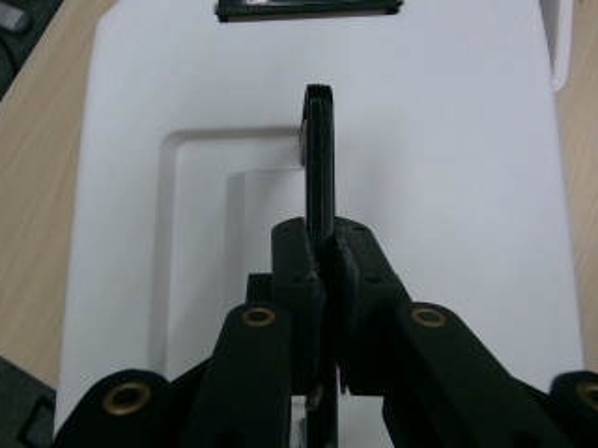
When the point at (236, 150) and the point at (524, 221) are compared by camera distance, the farther is the point at (236, 150).
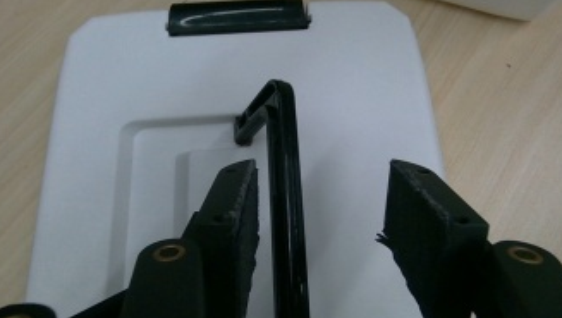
When the point at (483, 79) and the point at (243, 119) are compared by camera distance, the farther is the point at (483, 79).
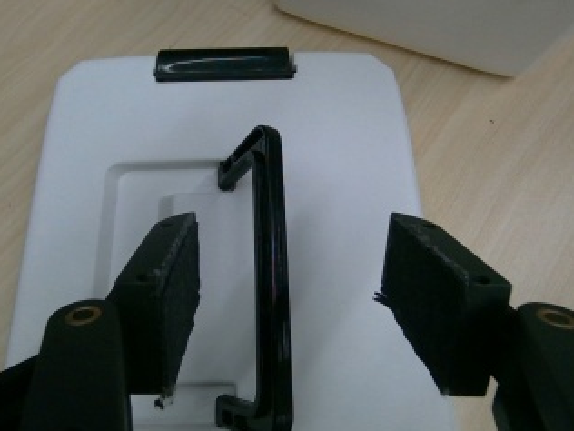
When the point at (28, 330) and the point at (531, 33) are compared by camera distance, the farther is the point at (531, 33).
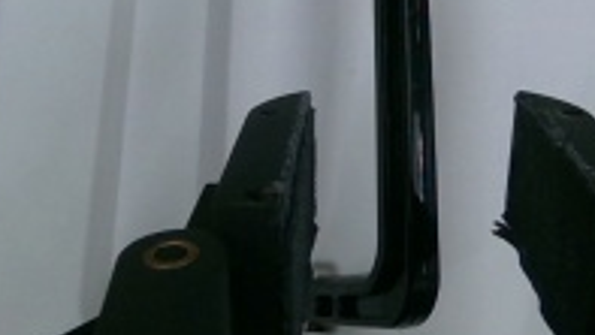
When the point at (164, 276) and the point at (303, 37) are compared by camera distance, the farther is the point at (303, 37).
